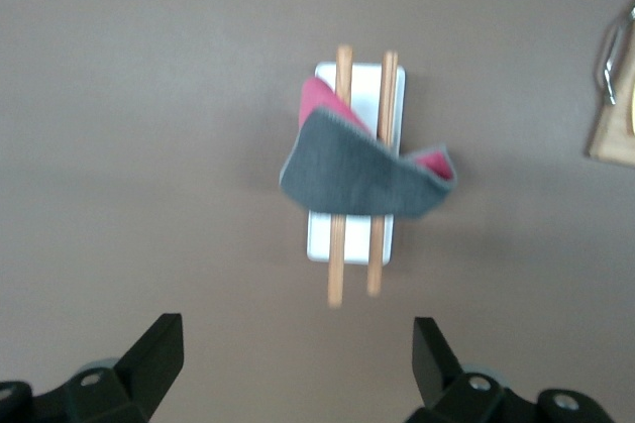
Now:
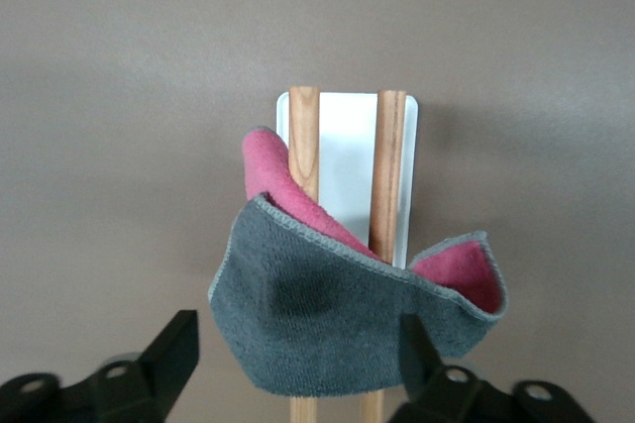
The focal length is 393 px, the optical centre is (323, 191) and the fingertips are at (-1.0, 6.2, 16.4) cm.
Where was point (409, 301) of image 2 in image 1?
[399, 174]
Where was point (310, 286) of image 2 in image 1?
[347, 155]
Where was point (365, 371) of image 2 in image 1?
[375, 204]
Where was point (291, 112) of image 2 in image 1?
[338, 61]
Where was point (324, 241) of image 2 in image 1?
[354, 130]
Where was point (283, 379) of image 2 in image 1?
[330, 205]
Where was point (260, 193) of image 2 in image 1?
[321, 102]
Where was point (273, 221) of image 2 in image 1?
[327, 118]
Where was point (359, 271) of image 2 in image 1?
[373, 150]
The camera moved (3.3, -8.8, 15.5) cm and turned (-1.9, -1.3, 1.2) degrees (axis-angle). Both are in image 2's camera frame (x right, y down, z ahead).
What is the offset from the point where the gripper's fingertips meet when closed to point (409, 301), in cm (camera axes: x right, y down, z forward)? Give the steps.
Match in image 1: (399, 174)
Lens distortion: small
Without the rotation = (399, 174) rotated by (1.9, 1.3, -1.2) degrees = (408, 159)
Shift in y = 159 − 301 = -142 px
Pixels from centre = 159 − 191 = -32 px
Depth = (focal length × move down − pixels from centre × move ahead) / shift = (393 × (-8.8) − (-32) × 15.5) / (-142) = (-3458.4 − (-496)) / (-142) = -2962.4 / (-142) = 20.9 cm
Right of the camera = (x − centre x) × depth / focal length = (409 − 323) × 20.9 / 393 = 4.6 cm
Down from the camera = (y − centre y) × depth / focal length = (301 − 191) × 20.9 / 393 = 5.8 cm
Offset = (right, down, depth) − fingertips = (4.6, 5.8, 20.9) − (-1.0, 6.2, 16.4) = (5.6, -0.4, 4.5) cm
Between the fingers? no
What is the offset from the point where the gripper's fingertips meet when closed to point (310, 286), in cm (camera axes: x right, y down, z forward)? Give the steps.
Match in image 1: (347, 155)
Lens distortion: small
Without the rotation = (347, 155) rotated by (1.9, 1.3, -1.2) degrees = (355, 141)
Shift in y = 141 − 286 = -145 px
Pixels from centre = 141 − 191 = -50 px
Depth = (focal length × move down − pixels from centre × move ahead) / shift = (393 × (-8.8) − (-50) × 15.5) / (-145) = (-3458.4 − (-775)) / (-145) = -2683.4 / (-145) = 18.5 cm
Right of the camera = (x − centre x) × depth / focal length = (310 − 323) × 18.5 / 393 = -0.6 cm
Down from the camera = (y − centre y) × depth / focal length = (286 − 191) × 18.5 / 393 = 4.5 cm
Offset = (right, down, depth) − fingertips = (-0.6, 4.5, 18.5) − (-1.0, 6.2, 16.4) = (0.4, -1.7, 2.1) cm
Between the fingers? no
